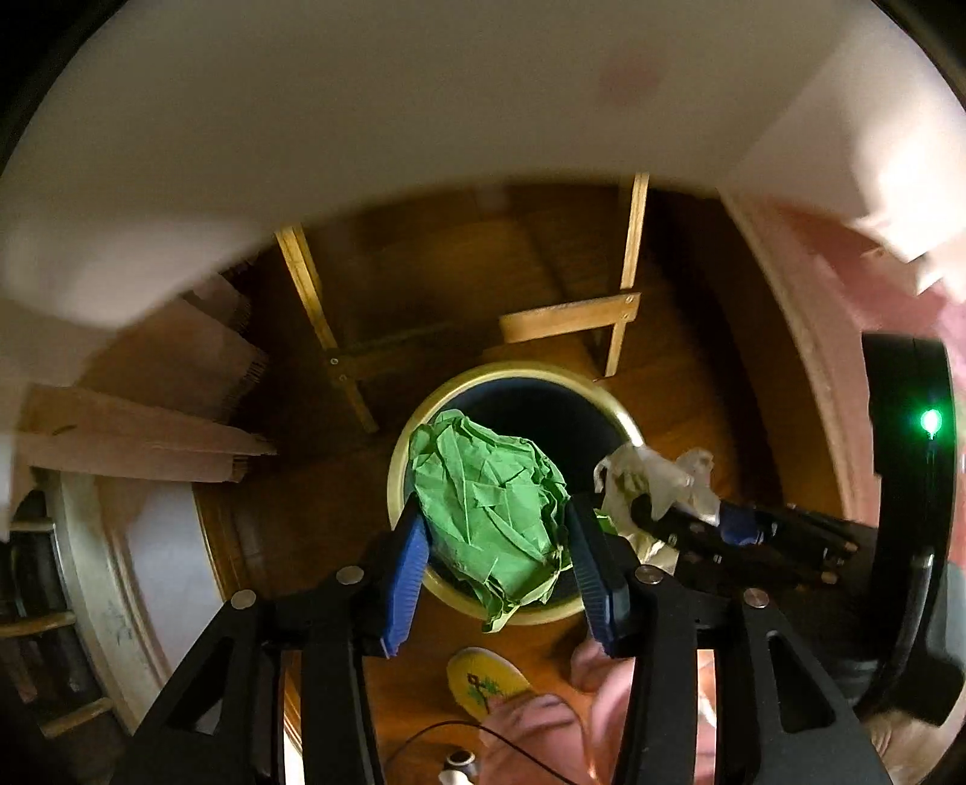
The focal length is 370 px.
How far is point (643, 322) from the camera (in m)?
0.612
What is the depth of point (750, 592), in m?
0.062
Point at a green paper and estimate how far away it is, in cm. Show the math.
Pixel: (491, 494)
Edge pixels: (433, 543), (557, 468)
Size in the image = √((557 - 433)² + (543 - 468)²) = 145 px
True size ≈ 4.5 cm
Depth = focal length × true size / size in the image = 370 × 4.5 / 145 = 11.5 cm
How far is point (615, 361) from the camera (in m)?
0.564
